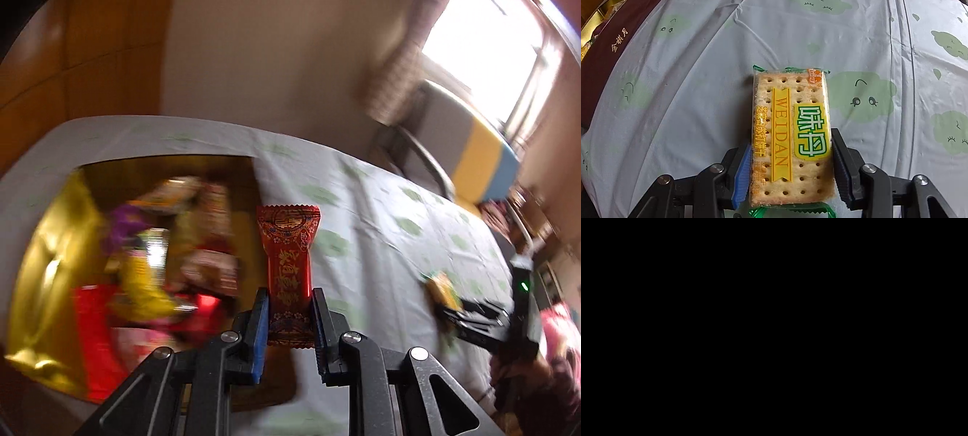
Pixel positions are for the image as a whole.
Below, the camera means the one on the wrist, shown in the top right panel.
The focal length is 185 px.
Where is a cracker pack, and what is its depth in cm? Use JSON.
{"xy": [792, 136], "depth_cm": 10.2}
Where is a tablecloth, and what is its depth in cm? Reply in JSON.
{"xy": [766, 25], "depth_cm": 17.8}
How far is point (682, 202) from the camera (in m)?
0.059
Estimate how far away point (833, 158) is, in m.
0.096
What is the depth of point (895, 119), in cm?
12.5
